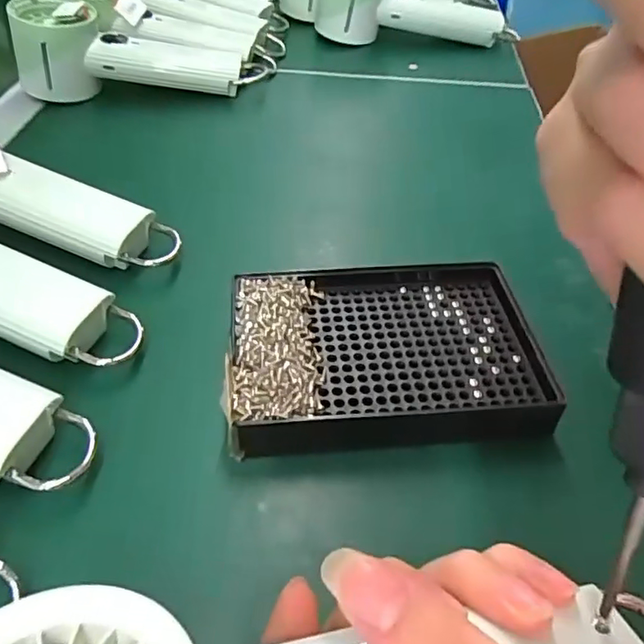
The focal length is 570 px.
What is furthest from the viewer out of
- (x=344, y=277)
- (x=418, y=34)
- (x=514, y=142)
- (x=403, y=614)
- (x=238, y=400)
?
(x=418, y=34)

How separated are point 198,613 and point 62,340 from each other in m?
0.129

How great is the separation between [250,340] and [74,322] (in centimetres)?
8.3

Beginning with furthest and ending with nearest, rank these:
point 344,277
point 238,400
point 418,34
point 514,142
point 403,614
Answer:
point 418,34 > point 514,142 > point 344,277 > point 238,400 > point 403,614

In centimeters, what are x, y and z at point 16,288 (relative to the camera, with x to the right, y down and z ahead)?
(-14.4, -1.6, 26.2)

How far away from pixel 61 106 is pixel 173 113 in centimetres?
8.8

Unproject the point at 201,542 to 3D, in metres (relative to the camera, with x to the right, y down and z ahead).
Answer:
(-0.047, 0.086, 0.223)

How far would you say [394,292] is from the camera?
294mm

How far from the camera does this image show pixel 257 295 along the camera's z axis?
0.884ft

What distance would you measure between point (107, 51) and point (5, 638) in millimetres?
424

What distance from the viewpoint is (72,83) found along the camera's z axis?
1.414ft

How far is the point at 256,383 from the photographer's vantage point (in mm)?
237

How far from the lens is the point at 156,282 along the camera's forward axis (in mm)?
313

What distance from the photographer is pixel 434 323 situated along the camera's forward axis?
0.280 meters

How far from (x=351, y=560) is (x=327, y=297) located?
159 millimetres

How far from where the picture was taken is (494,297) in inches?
11.51

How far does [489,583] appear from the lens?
0.160 meters

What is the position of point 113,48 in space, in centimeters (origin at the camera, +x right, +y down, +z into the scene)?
(-16.4, -21.5, 43.2)

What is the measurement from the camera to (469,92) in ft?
1.604

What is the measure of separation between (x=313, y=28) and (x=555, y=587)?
1.841ft

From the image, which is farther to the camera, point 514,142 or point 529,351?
point 514,142

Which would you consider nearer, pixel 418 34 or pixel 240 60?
pixel 240 60

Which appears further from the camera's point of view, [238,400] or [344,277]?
[344,277]
